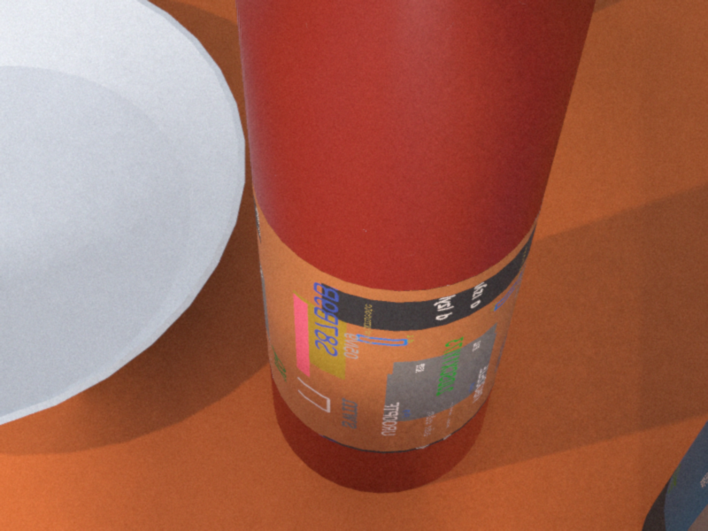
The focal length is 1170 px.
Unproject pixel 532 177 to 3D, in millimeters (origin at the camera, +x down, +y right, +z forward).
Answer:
(-23, 47, 306)

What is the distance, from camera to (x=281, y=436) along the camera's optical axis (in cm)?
47.0

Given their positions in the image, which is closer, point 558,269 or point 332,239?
point 332,239

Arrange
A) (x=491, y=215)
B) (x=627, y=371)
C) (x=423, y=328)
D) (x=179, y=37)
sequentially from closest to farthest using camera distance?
(x=491, y=215), (x=423, y=328), (x=627, y=371), (x=179, y=37)

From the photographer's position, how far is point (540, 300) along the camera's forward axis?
0.506 m

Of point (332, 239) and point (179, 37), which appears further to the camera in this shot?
point (179, 37)

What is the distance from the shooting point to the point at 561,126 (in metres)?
0.307

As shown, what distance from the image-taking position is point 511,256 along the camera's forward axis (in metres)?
0.337

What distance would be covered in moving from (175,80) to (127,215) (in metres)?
0.066

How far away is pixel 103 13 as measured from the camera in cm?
54.4

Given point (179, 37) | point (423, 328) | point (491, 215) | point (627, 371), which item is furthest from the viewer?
point (179, 37)

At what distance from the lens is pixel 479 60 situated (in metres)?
0.257

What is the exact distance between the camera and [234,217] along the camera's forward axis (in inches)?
18.58

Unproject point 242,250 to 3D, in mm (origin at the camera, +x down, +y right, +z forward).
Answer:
(-6, -49, 517)

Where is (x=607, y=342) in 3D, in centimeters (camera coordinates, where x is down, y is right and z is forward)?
(3.3, 10.7, 49.6)

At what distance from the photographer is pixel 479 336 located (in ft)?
1.208

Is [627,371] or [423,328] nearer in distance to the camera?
[423,328]

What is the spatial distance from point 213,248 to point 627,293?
18.0cm

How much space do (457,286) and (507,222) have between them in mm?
26

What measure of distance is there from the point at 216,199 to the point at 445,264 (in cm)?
20.0

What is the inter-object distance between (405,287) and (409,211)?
3.7cm

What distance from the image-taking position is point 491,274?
0.336 meters

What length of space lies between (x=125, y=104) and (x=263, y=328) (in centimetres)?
13.7
